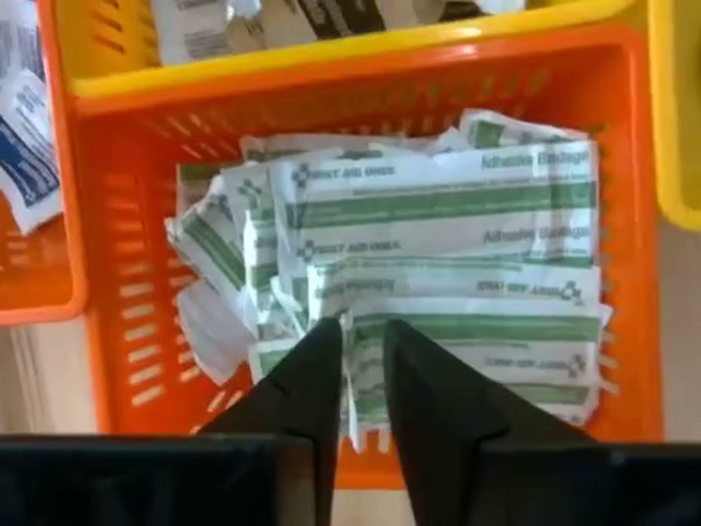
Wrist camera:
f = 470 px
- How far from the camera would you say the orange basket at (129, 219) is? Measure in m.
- 0.147 metres.
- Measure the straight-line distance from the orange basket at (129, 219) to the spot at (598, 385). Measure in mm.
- ~146 millimetres
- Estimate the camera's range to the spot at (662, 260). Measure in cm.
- The depth is 17.1 centimetres.
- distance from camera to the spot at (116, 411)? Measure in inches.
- It's about 5.5 inches away.
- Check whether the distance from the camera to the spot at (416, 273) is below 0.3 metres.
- Yep
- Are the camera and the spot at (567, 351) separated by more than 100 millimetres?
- Yep
